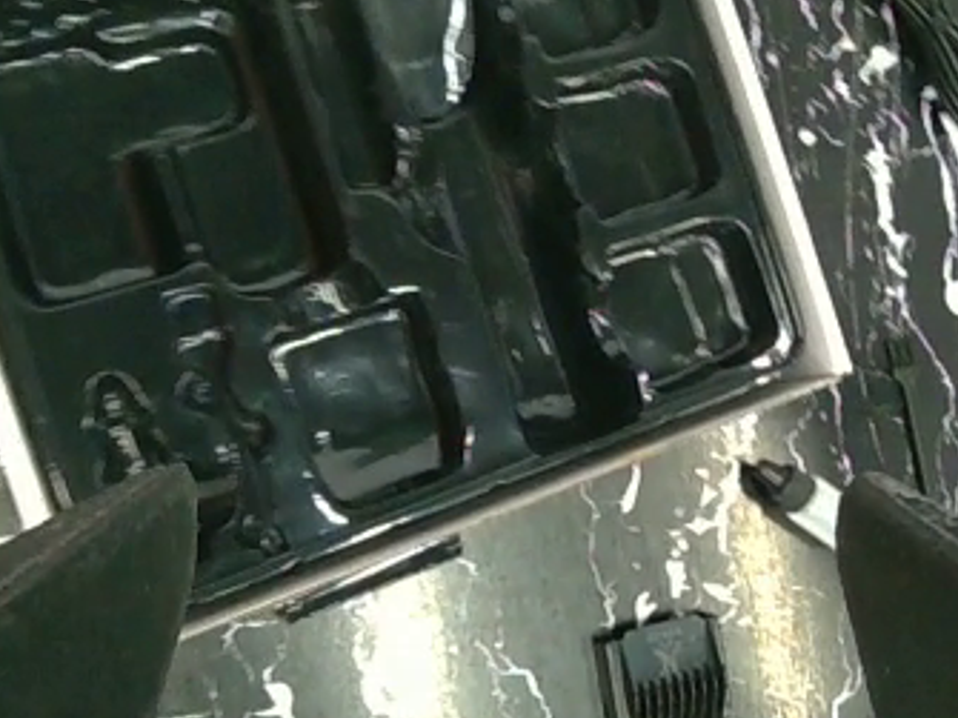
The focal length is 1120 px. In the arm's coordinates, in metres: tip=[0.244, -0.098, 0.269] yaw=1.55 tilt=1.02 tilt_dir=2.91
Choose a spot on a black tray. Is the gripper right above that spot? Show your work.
Black tray: pixel (98, 167)
Where the gripper would land: (295, 486)
Error right in the image ≈ -0.064 m
Error up in the image ≈ 0.105 m
Image right, in the arm's axes = (cos(yaw), sin(yaw)) = (cos(1.55), sin(1.55)) = (0.021, 1.000)
Image up, in the arm's axes = (-sin(yaw), cos(yaw)) = (-1.000, 0.021)
Move = error right × image right + error up × image up = -0.064 × (0.021, 1.000) + 0.105 × (-1.000, 0.021) = (-0.106, -0.062) m
Target = tip + move = (0.244, -0.098) + (-0.106, -0.062) = (0.138, -0.160) m
Length of the move = √((-0.106)² + (-0.062)²) = 0.123 m
Lined up (within 0.02 m)? 0.123 ≥ 0.02, so no
